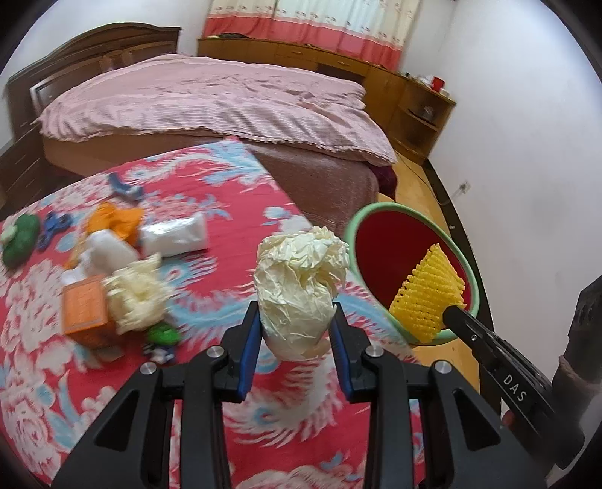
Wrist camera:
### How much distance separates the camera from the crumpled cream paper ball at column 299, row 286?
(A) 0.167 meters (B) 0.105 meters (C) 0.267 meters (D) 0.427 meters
B

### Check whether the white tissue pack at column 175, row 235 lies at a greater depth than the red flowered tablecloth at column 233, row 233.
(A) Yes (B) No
B

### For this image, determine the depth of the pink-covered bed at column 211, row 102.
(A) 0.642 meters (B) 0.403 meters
A

